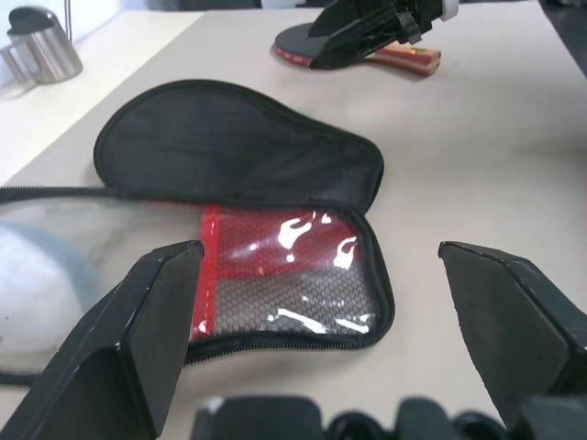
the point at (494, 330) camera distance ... 8 cm
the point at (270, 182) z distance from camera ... 32 cm
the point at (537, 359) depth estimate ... 6 cm
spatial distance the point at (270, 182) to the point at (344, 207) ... 9 cm
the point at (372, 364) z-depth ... 20 cm
